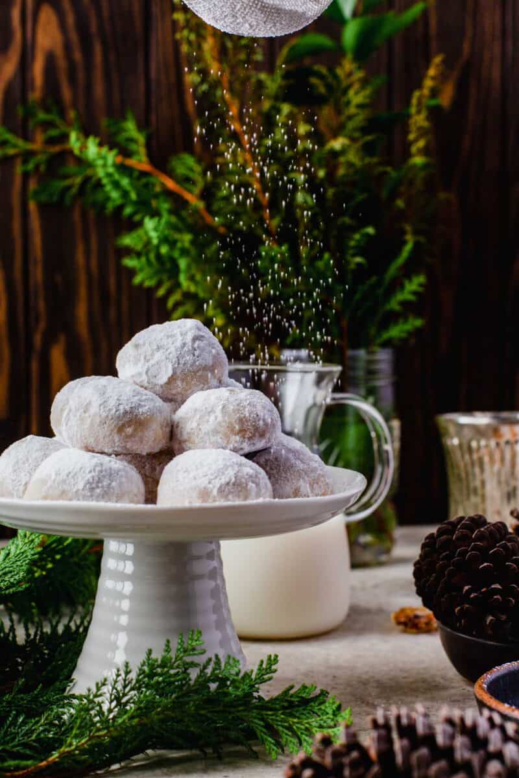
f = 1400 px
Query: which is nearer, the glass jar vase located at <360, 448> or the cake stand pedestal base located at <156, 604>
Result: the cake stand pedestal base
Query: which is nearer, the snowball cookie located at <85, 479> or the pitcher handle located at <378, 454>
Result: the snowball cookie
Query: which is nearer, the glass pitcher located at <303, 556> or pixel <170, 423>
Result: pixel <170, 423>
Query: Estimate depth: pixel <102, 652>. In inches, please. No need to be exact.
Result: around 23 in
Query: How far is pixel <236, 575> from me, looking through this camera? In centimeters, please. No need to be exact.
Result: around 69 cm
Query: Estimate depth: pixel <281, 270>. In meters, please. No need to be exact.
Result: around 0.65 m
